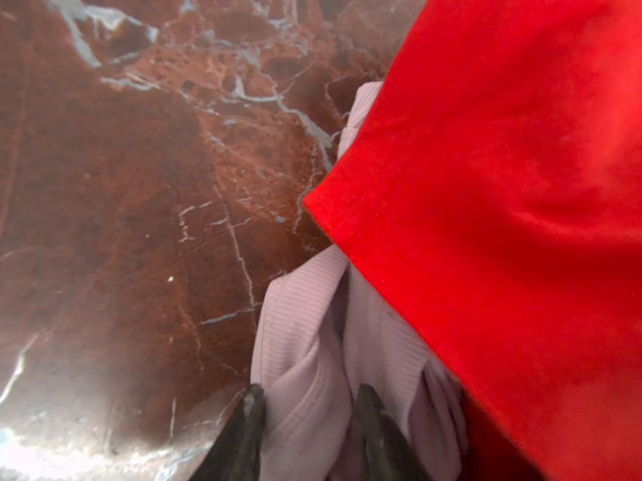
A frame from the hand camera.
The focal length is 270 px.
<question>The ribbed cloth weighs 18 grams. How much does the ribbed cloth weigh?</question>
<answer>The ribbed cloth weighs 18 grams.</answer>
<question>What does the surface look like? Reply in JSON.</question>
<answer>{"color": "reddish brown", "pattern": "marble-like with pale veins", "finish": "glossy"}</answer>
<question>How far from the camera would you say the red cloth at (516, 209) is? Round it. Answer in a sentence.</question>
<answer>The distance between the lens and the red cloth at (516, 209) is 0.06m.</answer>
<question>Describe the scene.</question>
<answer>A ribbed, pale mauve cloth lies crumpled on a glossy brown marble-look surface with whitish veins. A bright red cloth covers part of it on the right. Two dark gripper fingers reach in from the bottom edge.</answer>
